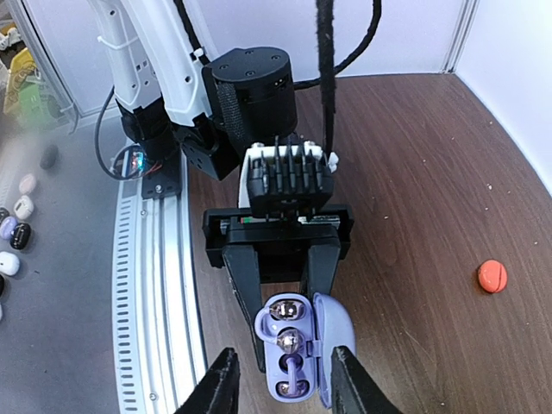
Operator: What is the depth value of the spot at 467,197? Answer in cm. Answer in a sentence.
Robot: It's 43.5 cm away.
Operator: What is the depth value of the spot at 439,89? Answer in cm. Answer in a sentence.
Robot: It's 60.8 cm away.
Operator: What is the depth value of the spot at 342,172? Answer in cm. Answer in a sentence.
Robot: It's 46.8 cm away.
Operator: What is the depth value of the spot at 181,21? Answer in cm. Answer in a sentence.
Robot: It's 20.2 cm away.
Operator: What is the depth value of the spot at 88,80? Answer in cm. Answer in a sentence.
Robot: It's 52.6 cm away.
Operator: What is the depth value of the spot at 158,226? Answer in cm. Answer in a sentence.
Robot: It's 42.2 cm away.
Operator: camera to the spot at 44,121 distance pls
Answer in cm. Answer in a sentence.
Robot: I'd estimate 55.7 cm.
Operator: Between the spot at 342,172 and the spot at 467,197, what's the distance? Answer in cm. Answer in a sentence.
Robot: My estimate is 22.9 cm.
